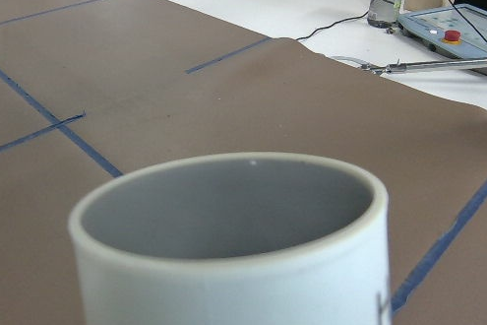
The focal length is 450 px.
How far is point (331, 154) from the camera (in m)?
0.50
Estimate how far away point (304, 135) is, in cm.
53.4
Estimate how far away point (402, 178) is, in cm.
46.5
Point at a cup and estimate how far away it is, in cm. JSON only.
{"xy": [248, 242], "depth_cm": 15.3}
